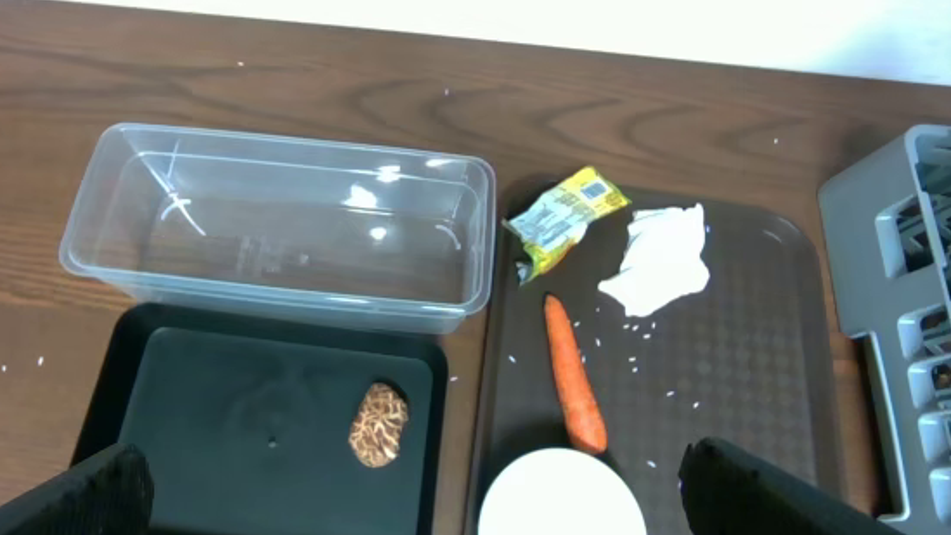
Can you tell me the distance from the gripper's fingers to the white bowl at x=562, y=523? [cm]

Around 37.9 centimeters

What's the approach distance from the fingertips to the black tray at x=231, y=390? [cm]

Around 30.6 centimeters

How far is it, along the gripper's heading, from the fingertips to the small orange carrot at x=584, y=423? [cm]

Around 27.7 centimeters

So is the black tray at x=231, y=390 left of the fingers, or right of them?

Left

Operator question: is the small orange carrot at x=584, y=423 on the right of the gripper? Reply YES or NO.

YES

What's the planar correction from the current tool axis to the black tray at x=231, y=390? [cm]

Left by 15.6 centimeters and down by 22.4 centimeters

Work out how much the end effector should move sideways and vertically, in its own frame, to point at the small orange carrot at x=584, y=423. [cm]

Right by 13.2 centimeters and down by 23.2 centimeters

